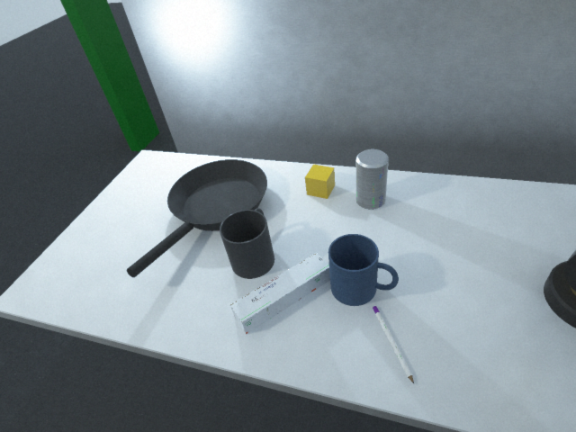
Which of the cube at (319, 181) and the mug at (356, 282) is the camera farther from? the cube
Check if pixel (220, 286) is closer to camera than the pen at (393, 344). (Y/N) N
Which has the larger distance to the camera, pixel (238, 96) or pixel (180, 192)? pixel (238, 96)
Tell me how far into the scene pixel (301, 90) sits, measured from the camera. 1.060 m
